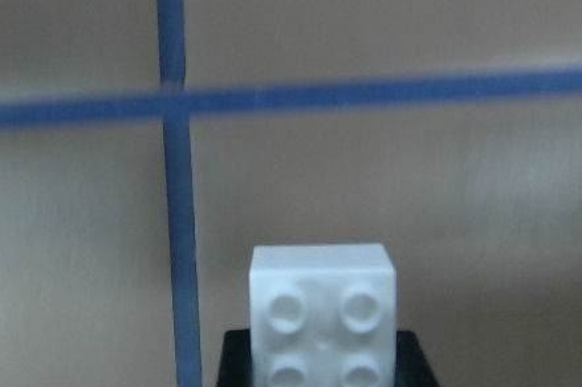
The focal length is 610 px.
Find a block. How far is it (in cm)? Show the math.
Location: (322, 300)
Edges: (250, 328), (395, 324)
Apparent span = sqrt((395 - 250)**2 + (328 - 324)**2) = 145 px
Real span ~ 3.3 cm
Depth = focal length * real span / apparent span = 610 * 3.3 / 145 = 13.9 cm
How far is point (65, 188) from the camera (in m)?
0.245
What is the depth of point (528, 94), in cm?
23.4
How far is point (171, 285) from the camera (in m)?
0.243
